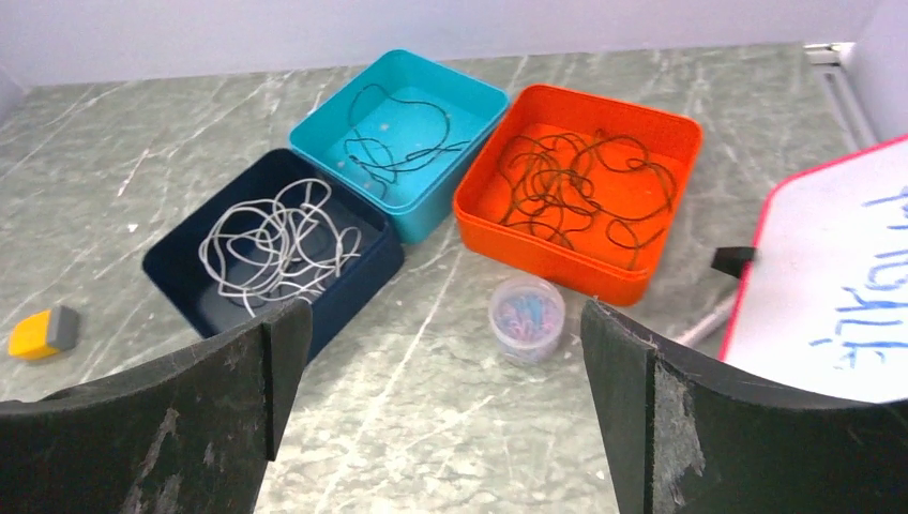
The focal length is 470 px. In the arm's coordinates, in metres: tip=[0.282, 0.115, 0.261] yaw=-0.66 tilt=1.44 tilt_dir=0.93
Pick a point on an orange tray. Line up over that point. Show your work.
Orange tray: pixel (535, 257)
Spot straight below the gripper: (500, 451)
Offset right in the picture ≈ 0.040 m
Offset up in the picture ≈ 0.152 m
Picture right, in the arm's axes = (cos(yaw), sin(yaw)) = (cos(-0.66), sin(-0.66)) = (0.790, -0.613)
Picture up, in the arm's axes = (-sin(yaw), cos(yaw)) = (0.613, 0.790)
Move = offset right * picture right + offset up * picture up = 0.040 * (0.790, -0.613) + 0.152 * (0.613, 0.790) = (0.125, 0.096) m
Target = tip + move = (0.282, 0.115) + (0.125, 0.096) = (0.407, 0.211) m
Distance to move = sqrt(0.125^2 + 0.096^2) = 0.158 m
Lined up already (within 0.02 m)? 0.158 >= 0.02, so no
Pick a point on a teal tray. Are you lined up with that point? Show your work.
Teal tray: pixel (428, 220)
Spot straight below the gripper: (500, 451)
Offset right in the picture ≈ -0.060 m
Offset up in the picture ≈ 0.211 m
Picture right, in the arm's axes = (cos(yaw), sin(yaw)) = (cos(-0.66), sin(-0.66)) = (0.790, -0.613)
Picture up, in the arm's axes = (-sin(yaw), cos(yaw)) = (0.613, 0.790)
Move = offset right * picture right + offset up * picture up = -0.060 * (0.790, -0.613) + 0.211 * (0.613, 0.790) = (0.082, 0.203) m
Target = tip + move = (0.282, 0.115) + (0.082, 0.203) = (0.364, 0.318) m
Distance to move = sqrt(0.082^2 + 0.203^2) = 0.219 m
Lined up (within 0.02 m)? 0.219 >= 0.02, so no
